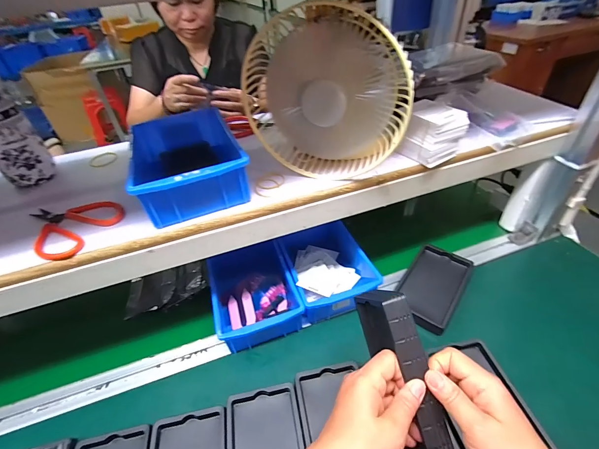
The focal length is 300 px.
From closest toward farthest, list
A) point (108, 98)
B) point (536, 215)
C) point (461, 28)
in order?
point (536, 215)
point (461, 28)
point (108, 98)

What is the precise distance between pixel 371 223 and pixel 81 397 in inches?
32.92

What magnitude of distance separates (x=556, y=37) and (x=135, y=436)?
2656 millimetres

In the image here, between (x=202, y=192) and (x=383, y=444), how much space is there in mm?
300

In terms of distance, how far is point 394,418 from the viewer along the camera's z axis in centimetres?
25.0

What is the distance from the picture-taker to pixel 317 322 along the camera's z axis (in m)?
0.500

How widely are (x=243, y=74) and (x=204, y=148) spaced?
16.2 cm

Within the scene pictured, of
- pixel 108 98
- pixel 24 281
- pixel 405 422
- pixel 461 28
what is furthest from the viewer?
pixel 108 98

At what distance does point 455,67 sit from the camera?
546 millimetres

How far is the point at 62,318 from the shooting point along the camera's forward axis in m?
0.755

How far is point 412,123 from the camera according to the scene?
1.345 feet

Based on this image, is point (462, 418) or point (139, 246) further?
point (139, 246)

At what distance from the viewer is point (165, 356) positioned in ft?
1.581

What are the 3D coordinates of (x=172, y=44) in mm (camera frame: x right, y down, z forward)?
(-378, -536, 907)

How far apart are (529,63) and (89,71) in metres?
2.885

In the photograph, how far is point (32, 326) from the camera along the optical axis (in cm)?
69.1

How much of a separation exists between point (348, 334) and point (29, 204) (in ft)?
1.688

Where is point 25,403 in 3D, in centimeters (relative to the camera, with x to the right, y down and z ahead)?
(-38.6, 25.3, 42.9)

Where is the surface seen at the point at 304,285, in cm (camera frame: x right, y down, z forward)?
(0.7, 9.7, 48.1)

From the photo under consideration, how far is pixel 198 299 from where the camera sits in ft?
1.851

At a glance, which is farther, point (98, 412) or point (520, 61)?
point (520, 61)

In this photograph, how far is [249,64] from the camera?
34.7 cm

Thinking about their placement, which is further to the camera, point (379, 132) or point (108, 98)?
point (108, 98)
